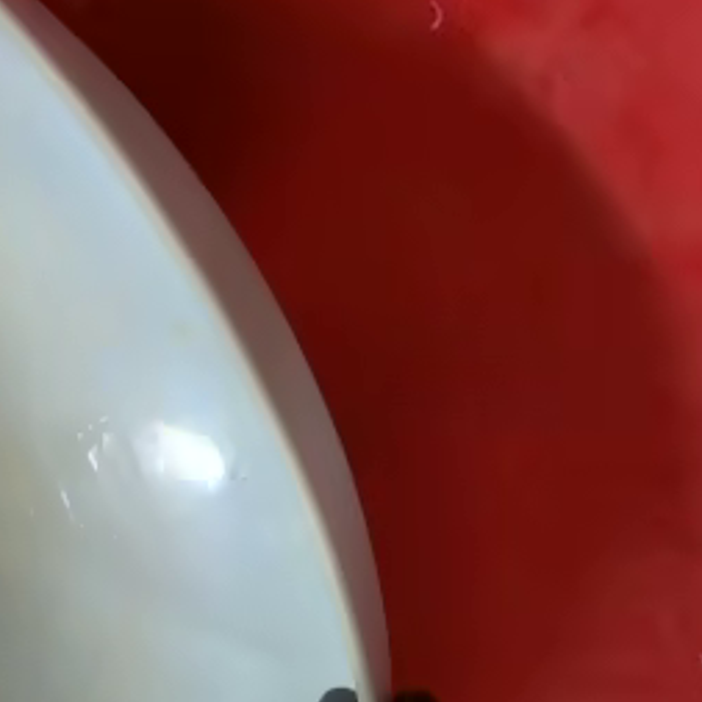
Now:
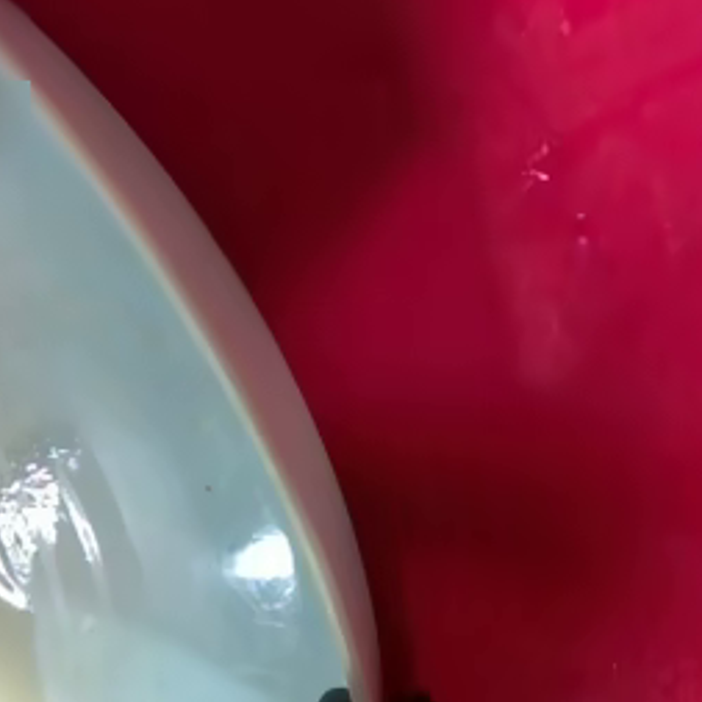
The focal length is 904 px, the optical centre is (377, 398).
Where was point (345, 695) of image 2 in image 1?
on the gripper
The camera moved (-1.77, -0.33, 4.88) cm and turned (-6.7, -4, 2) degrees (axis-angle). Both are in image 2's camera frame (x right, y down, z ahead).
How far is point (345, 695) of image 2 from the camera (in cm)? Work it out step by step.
Match in image 1: it moves with the camera, so can't triangulate
Depth ≈ 8.7 cm
